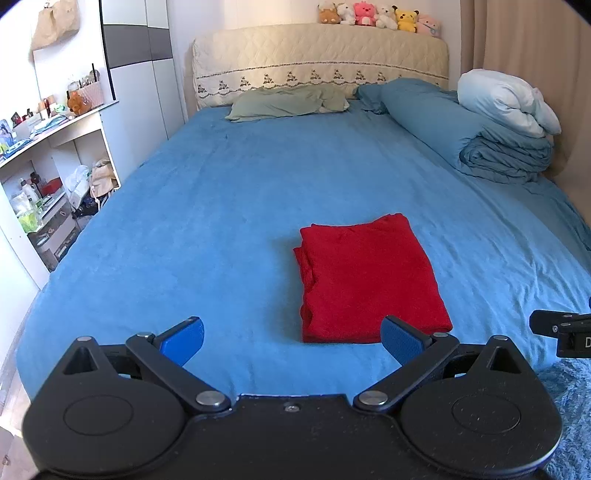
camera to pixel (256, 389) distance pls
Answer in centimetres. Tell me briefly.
The z-distance from the camera to pixel (256, 389) is 30.0 centimetres.

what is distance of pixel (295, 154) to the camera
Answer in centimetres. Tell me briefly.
Seen from the camera, pixel (295, 154) lies at a depth of 86.4 centimetres.

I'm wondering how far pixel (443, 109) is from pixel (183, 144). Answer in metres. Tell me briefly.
The straight-line distance between pixel (183, 144) and pixel (443, 109) is 1.046 metres.

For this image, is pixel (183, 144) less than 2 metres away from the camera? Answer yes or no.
yes

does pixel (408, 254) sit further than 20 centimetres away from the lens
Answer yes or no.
yes

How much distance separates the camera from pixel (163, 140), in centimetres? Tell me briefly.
From where the picture was taken, pixel (163, 140) is about 135.2 centimetres away.

